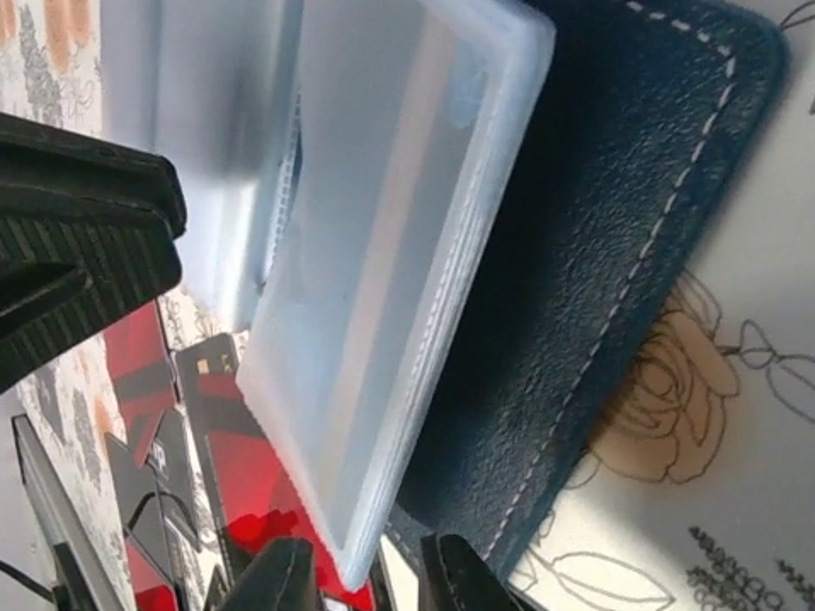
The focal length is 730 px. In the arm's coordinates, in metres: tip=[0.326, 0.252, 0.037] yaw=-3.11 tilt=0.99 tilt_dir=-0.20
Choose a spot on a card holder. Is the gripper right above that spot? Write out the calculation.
Card holder: at (667, 72)
Where the gripper would land: (512, 518)
Error right in the picture: about 0.021 m
Error up in the picture: about 0.061 m
Picture right, in the arm's axes = (cos(yaw), sin(yaw)) = (cos(-3.11), sin(-3.11)) = (-1.000, -0.032)
Picture up, in the arm's axes = (-sin(yaw), cos(yaw)) = (0.032, -1.000)
Move = error right * picture right + error up * picture up = 0.021 * (-1.000, -0.032) + 0.061 * (0.032, -1.000) = (-0.019, -0.062) m
Target = tip + move = (0.326, 0.252) + (-0.019, -0.062) = (0.307, 0.190) m
Distance to move = sqrt((-0.019)^2 + (-0.062)^2) = 0.065 m
Lined up (within 0.02 m)? 0.065 >= 0.02, so no
